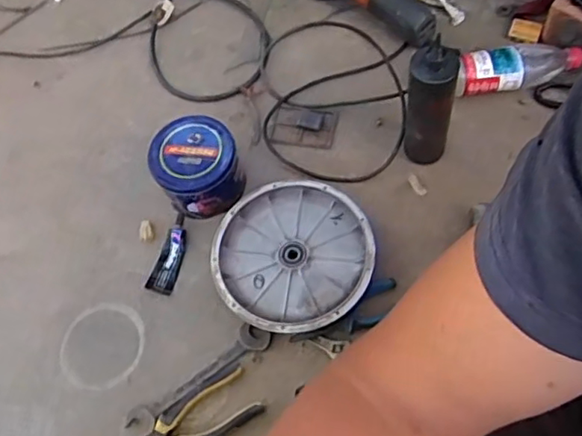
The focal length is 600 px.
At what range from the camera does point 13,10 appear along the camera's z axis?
3.561ft

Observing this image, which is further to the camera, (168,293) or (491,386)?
(168,293)

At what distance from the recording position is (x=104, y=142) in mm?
974

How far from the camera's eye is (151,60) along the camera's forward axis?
1016 millimetres

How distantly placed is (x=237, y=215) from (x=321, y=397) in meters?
0.498

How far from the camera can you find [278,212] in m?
0.826

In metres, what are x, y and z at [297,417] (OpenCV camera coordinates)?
(0.004, 0.113, 0.336)

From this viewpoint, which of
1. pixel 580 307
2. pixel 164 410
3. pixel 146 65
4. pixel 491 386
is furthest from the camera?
pixel 146 65

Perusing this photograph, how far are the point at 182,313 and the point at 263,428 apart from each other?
189mm

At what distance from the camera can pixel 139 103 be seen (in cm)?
99.1

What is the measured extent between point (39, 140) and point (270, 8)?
448mm

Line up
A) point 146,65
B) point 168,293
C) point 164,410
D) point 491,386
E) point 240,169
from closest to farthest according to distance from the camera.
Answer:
point 491,386 → point 164,410 → point 168,293 → point 240,169 → point 146,65

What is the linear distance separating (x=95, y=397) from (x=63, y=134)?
45.1 centimetres

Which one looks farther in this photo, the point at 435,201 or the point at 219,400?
the point at 435,201

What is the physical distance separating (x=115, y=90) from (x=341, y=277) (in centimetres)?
52.3

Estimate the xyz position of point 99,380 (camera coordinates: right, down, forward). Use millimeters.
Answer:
(-250, 213, 779)

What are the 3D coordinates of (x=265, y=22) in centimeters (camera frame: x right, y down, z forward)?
(-4.3, -33.2, 100.8)

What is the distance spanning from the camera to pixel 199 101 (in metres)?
0.968

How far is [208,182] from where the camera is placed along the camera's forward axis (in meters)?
0.810

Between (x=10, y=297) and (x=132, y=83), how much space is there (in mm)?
397

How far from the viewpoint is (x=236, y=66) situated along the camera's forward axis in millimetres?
988

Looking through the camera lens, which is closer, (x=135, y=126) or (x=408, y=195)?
(x=408, y=195)

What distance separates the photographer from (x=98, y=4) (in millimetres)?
1067
